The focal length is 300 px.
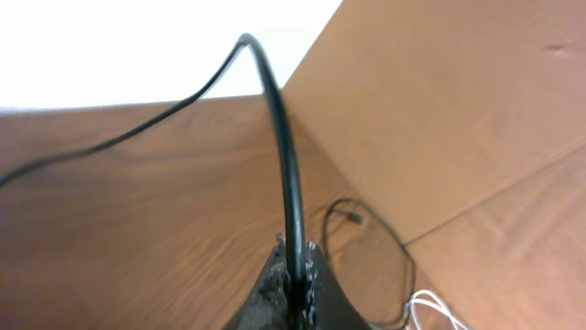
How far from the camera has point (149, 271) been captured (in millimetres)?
290

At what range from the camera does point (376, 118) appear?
0.54m

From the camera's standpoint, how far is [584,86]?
0.37m

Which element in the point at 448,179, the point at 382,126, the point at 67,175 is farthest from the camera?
the point at 382,126

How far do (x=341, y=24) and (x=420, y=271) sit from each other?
48.0 cm

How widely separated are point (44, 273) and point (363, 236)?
43.6 cm

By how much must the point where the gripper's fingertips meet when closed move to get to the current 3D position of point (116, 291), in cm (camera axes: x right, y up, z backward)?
(-15.6, -8.0, -17.0)

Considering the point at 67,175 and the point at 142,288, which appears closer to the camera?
the point at 142,288

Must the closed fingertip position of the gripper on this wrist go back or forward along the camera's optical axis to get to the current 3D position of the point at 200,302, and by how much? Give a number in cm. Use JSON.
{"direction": "forward", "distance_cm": 20.4}

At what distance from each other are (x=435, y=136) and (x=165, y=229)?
1.397 ft

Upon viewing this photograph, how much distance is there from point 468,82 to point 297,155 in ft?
0.99

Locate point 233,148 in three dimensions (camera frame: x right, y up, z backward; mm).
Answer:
(-90, 25, -476)

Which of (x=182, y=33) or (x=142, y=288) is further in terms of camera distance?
(x=182, y=33)

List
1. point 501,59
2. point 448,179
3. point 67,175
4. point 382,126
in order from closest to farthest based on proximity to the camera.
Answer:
point 67,175 → point 501,59 → point 448,179 → point 382,126

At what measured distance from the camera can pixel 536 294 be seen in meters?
0.45

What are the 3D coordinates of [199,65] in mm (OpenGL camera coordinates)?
(-131, 141, -426)

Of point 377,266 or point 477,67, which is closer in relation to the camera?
point 477,67

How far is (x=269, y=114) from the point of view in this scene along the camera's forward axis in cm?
60.0

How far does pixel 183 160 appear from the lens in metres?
0.40

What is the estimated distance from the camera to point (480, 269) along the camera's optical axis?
0.49 meters

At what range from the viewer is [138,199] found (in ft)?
1.09

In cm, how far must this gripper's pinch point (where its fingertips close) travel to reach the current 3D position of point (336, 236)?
40.2

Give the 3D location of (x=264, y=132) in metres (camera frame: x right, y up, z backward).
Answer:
(-0.048, 0.058, -0.551)

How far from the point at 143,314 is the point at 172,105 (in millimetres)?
298

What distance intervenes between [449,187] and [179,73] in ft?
1.50

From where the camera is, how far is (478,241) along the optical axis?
1.593ft

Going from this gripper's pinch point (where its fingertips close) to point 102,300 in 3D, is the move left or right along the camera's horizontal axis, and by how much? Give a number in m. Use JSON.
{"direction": "left", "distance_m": 0.163}
